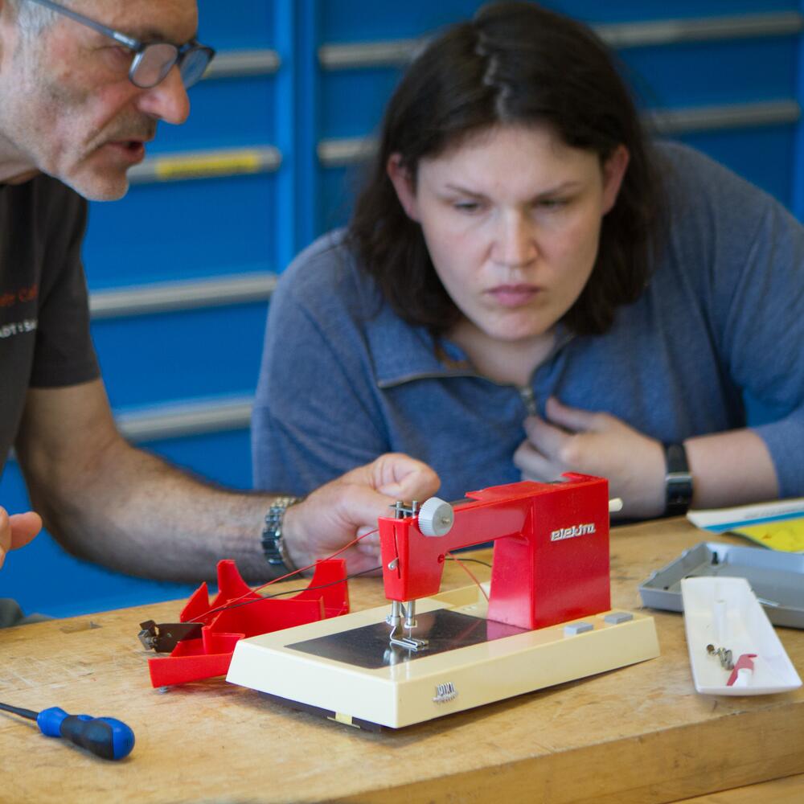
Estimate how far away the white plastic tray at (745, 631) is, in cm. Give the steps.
Opposite edges: (692, 676), (799, 676)
True span ~ 6.9 cm
Span in the image = 799 - 692 = 107 px
Focal length ~ 3030 px
Depth = focal length * true span / span in the image = 3030 * 6.9 / 107 = 195.4 cm
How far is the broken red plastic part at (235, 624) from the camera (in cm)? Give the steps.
Opposite edges: (147, 661), (344, 561)
True span ~ 14.1 cm
Span in the image = sqrt((344 - 147)**2 + (661 - 561)**2) = 221 px
Depth = focal length * true span / span in the image = 3030 * 14.1 / 221 = 193.3 cm
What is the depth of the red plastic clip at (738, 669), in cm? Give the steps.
Opposite edges: (749, 653), (734, 686)
True span ~ 2.2 cm
Span in the image = sqrt((749 - 734)**2 + (686 - 653)**2) = 36 px
Depth = focal length * true span / span in the image = 3030 * 2.2 / 36 = 185.2 cm
